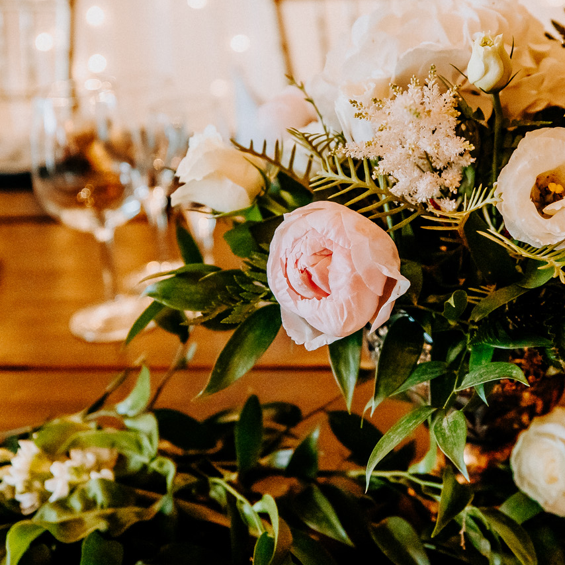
> Could a parallel gripper set to 0.2 m close around the wine glass near (x=88, y=185)? Write 1 for yes and 0 for no.
1
> how big is the wine glass near (x=88, y=185) lengthwise
(Unit: meters)
0.208
